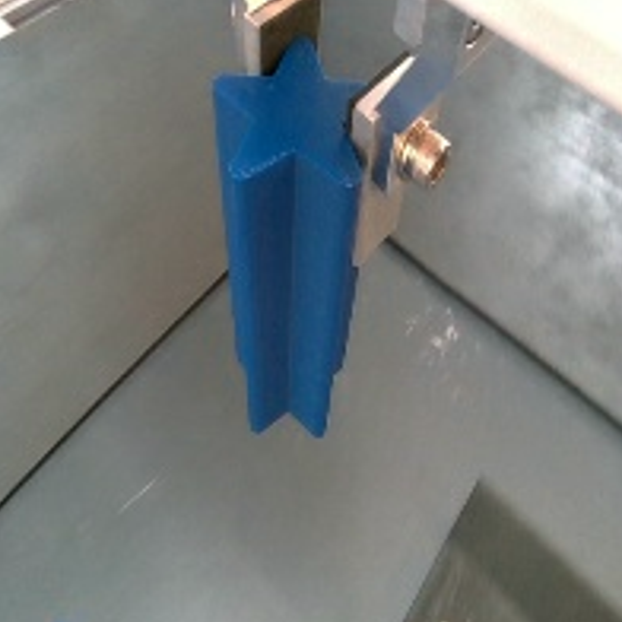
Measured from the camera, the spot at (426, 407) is 40.6 centimeters away.
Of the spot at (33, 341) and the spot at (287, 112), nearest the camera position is the spot at (287, 112).
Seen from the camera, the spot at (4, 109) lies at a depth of 34.3 centimeters.
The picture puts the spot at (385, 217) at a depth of 13.8 centimeters.
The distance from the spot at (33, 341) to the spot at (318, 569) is 24.2 centimeters.
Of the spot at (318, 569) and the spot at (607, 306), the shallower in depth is the spot at (318, 569).
